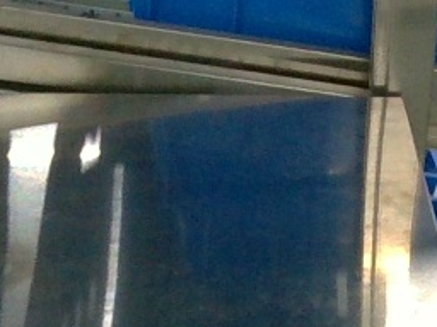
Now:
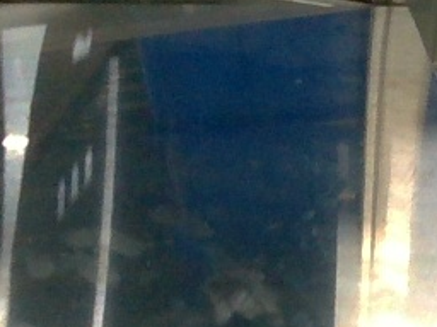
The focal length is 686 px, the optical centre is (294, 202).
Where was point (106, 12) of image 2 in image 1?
[121, 104]
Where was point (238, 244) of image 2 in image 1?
out of view
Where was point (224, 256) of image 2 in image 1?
out of view
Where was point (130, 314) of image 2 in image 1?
out of view
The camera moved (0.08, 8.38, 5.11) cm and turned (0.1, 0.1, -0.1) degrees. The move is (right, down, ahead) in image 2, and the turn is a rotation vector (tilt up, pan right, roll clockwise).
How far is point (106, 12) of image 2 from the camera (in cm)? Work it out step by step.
Same point in image 1: (121, 104)
Lens distortion: small
Corrected for the turn = (121, 104) rotated by (-0.1, -0.1, 0.1) degrees = (120, 105)
Parallax in y = 105 - 12 = 93 px
Pixels from centre = 105 - 202 = -97 px
Depth = (focal length * move down - pixels from centre * move ahead) / parallax = (686 * 8.38 - (-97) * 5.11) / 93 = (5748.68 - (-495.67)) / 93 = 6244.35 / 93 = 67.1 cm
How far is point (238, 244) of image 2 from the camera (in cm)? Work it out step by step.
Same point in image 1: out of view, so can't triangulate
Depth by eye: about 32.1 cm
